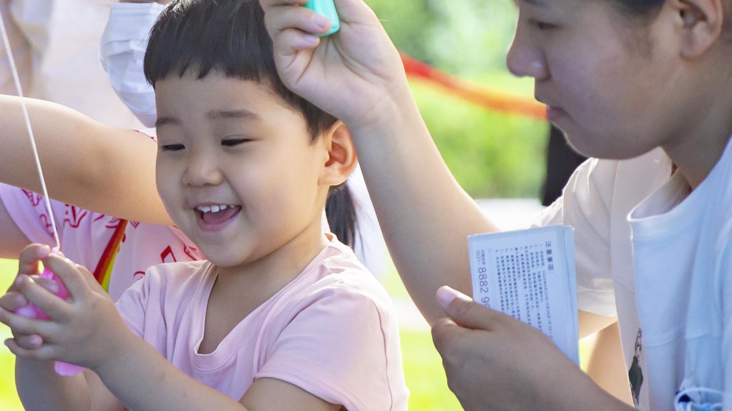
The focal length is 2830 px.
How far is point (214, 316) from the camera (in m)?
1.95
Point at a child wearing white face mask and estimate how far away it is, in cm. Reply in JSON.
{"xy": [2, 183], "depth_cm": 204.2}
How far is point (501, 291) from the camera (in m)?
1.79
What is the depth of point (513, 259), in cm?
178.5
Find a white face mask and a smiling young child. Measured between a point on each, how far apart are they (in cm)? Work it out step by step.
White face mask: pixel (131, 56), depth ≈ 202.7 cm
Smiling young child: pixel (256, 373), depth ≈ 187.3 cm
Gap in the image plane ≈ 23.9 cm
Depth gap = 202.7 - 187.3 = 15.4 cm
Total distance = √(gap in the image plane² + depth gap²) = √(23.9² + 15.4²) = 28.4 cm
